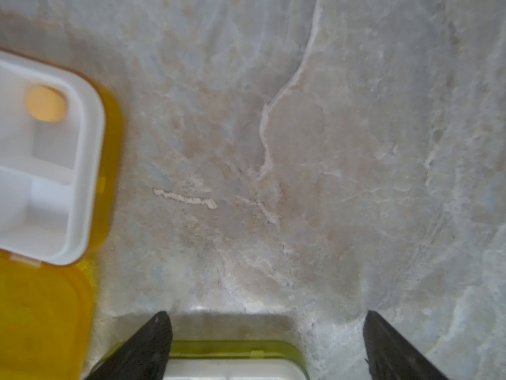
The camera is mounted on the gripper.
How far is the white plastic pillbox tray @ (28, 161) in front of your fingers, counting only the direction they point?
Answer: 26 millimeters more.
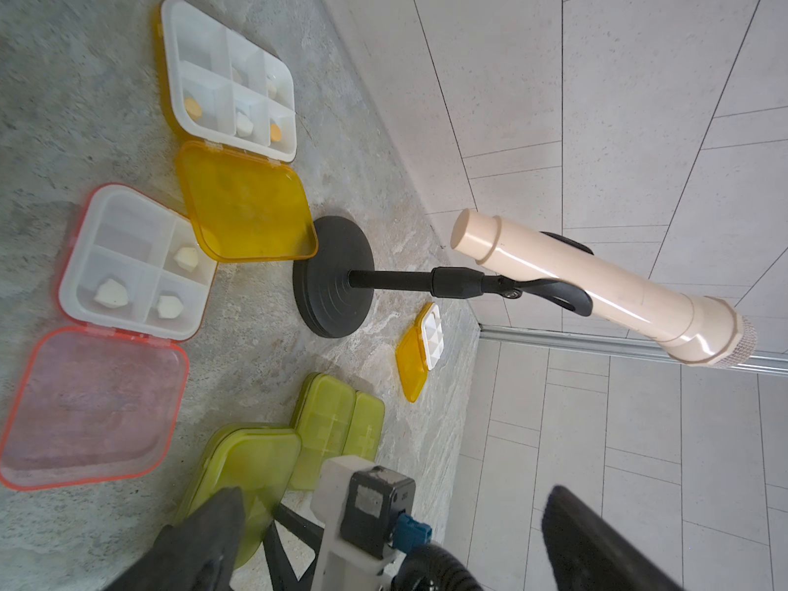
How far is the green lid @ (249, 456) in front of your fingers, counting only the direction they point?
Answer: 102 millimeters more.
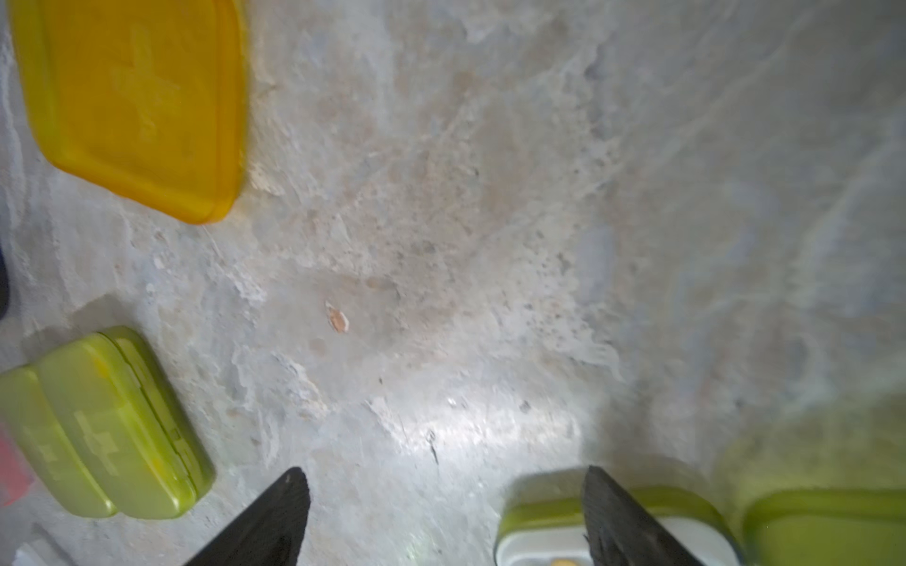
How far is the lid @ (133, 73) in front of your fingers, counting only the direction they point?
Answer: 76 millimeters more.
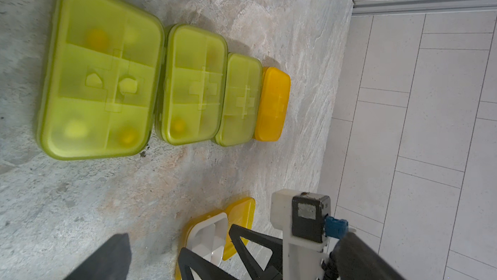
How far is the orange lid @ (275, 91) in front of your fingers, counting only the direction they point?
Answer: 233 millimeters more.
